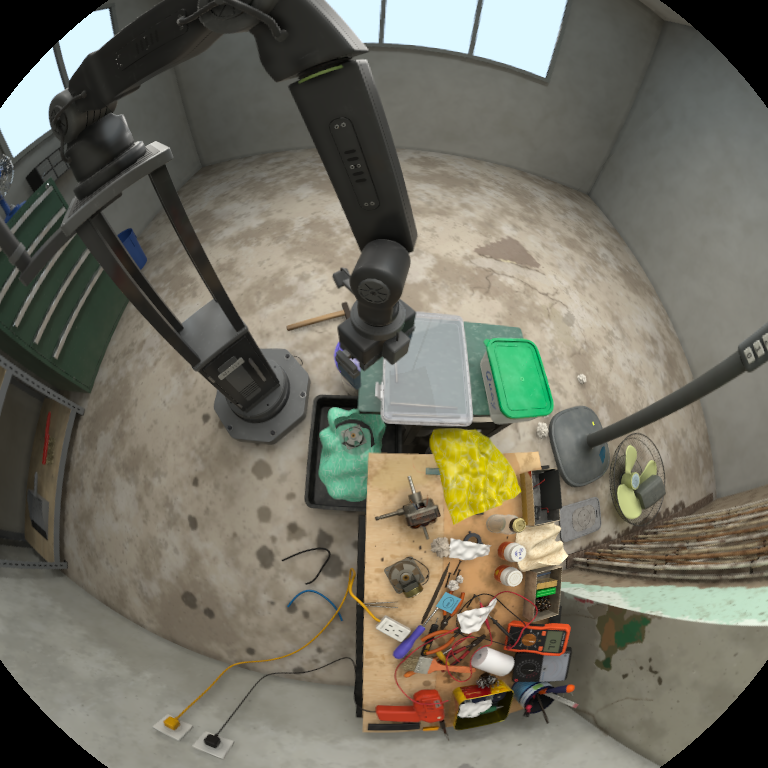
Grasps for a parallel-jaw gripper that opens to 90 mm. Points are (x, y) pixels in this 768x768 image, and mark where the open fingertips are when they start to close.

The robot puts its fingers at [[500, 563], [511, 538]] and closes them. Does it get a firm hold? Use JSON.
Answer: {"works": false, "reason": "slips"}

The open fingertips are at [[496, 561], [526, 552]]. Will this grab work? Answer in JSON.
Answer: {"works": true}

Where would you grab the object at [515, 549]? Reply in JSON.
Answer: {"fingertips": [[506, 564], [515, 539]]}

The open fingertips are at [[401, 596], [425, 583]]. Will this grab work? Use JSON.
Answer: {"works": true}

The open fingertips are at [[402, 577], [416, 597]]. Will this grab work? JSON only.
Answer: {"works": true}

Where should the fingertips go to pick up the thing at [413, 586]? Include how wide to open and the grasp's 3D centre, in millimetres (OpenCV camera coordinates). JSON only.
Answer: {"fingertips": [[399, 595], [425, 581]], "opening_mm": 63, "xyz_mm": [60, 431, 492]}

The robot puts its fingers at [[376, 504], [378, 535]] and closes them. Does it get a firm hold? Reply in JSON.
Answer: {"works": false, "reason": "off_balance"}

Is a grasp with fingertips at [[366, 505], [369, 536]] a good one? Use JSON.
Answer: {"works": false, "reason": "slips"}

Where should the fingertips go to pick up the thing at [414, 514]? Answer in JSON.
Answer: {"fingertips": [[402, 504], [420, 530]]}

